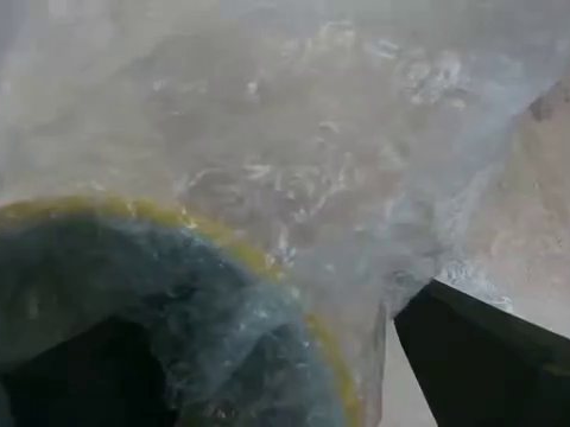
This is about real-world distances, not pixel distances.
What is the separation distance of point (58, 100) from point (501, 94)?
0.198 meters

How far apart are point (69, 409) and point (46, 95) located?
14.7 centimetres

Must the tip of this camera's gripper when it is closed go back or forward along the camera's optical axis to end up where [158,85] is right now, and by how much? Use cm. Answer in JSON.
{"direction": "forward", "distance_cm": 4.1}

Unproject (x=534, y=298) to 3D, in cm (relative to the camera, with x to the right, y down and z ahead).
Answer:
(12.2, 4.2, 19.6)

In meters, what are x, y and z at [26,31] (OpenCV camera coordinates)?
(-0.109, -0.077, 0.155)

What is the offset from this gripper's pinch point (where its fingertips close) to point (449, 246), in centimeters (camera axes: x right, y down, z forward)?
(7.4, -0.4, 7.7)

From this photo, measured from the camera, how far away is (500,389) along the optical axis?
67 mm

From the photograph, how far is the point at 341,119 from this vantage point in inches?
6.46

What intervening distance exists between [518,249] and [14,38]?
24.9 cm

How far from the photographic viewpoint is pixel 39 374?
37mm

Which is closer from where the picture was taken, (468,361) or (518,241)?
(468,361)

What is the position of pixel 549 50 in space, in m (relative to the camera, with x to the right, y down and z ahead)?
(0.129, -0.080, 0.196)

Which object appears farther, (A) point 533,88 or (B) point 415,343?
(A) point 533,88

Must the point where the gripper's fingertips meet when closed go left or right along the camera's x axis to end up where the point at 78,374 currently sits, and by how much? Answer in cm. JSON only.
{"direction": "left", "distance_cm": 2.8}

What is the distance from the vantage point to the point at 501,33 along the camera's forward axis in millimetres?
186

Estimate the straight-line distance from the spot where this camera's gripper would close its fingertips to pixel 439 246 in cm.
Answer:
10.1

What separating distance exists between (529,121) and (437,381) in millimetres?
165

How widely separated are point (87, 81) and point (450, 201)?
0.166 m

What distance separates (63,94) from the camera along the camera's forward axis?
149 mm

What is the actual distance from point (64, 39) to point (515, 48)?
0.203 m

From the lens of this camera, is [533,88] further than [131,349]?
Yes

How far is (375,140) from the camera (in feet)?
0.549

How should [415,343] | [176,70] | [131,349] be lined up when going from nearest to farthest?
[131,349], [415,343], [176,70]

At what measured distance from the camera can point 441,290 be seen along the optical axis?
0.092 meters

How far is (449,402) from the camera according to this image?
0.082 meters

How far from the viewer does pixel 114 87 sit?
0.490 ft

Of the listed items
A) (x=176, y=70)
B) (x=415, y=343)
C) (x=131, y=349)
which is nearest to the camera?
(x=131, y=349)
